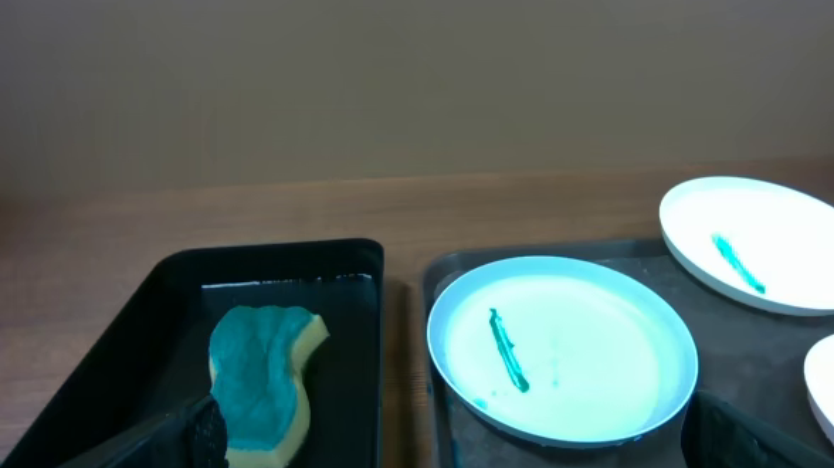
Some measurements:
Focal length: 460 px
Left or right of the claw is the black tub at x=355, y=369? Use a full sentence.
To grasp the black tub at x=355, y=369, the jaws have to slide left.
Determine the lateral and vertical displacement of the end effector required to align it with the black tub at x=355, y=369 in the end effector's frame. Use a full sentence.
To center the black tub at x=355, y=369 on the tool axis, the gripper moves 7.1 centimeters left and 14.4 centimeters down.
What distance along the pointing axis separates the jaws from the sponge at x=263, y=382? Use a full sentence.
The along-axis distance from the fingertips to the sponge at x=263, y=382 works out to 14.5 centimeters.
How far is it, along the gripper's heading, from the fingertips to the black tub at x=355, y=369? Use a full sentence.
The black tub at x=355, y=369 lies ahead of the gripper tips, along the gripper axis, by 18.7 centimeters.
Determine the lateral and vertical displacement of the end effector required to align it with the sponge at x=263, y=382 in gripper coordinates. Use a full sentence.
The in-plane displacement from the gripper axis to the sponge at x=263, y=382 amounts to 11.7 centimeters left and 12.0 centimeters down.
